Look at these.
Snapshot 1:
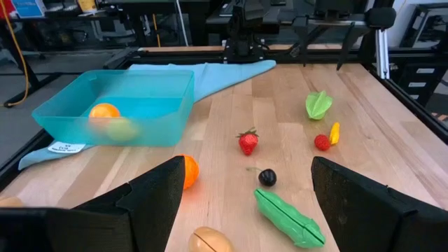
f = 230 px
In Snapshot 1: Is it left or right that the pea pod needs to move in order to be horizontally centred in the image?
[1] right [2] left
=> 2
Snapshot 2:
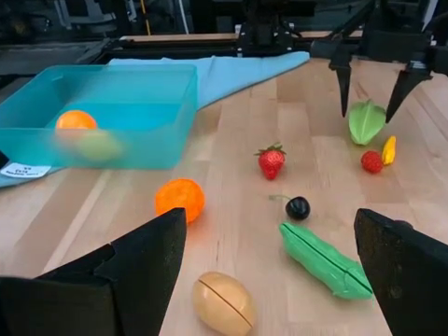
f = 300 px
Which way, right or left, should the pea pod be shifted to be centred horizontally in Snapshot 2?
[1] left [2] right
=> 1
